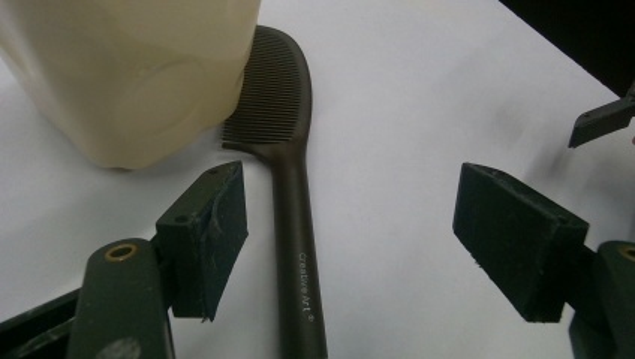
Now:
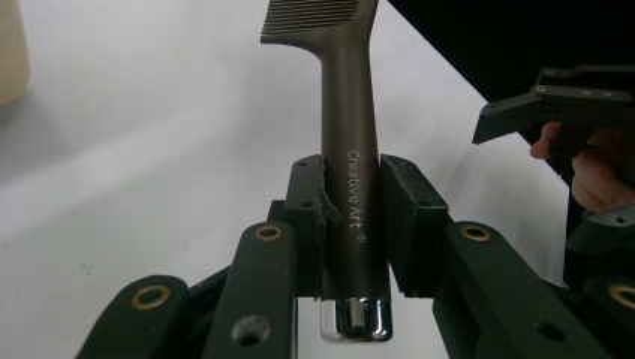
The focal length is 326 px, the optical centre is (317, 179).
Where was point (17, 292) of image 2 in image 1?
[259, 246]
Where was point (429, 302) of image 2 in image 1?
hidden
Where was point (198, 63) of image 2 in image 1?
[332, 71]
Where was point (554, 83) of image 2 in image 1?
moved
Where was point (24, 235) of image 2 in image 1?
[254, 209]
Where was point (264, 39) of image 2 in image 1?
moved
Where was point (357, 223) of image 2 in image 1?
moved
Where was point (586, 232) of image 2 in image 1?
moved
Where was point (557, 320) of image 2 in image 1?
on the gripper
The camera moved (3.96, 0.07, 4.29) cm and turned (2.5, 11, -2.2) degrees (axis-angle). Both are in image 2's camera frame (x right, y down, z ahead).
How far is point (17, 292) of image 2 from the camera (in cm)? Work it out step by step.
Match in image 1: (259, 246)
Lens distortion: small
With the camera's turn undone = (259, 246) rotated by (-2.5, -11, 2.2) degrees = (187, 262)
Parallax in x = 187 - 17 = 170 px
Pixels from centre = 187 - 317 = -130 px
Depth = (focal length × move right - pixels from centre × move ahead) / parallax = (326 × 3.96 - (-130) × 4.29) / 170 = (1290.96 - (-557.7)) / 170 = 1848.66 / 170 = 10.9 cm
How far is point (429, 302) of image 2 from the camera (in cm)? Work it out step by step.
Match in image 1: hidden, so can't triangulate
Depth by eye ≈ 19.5 cm
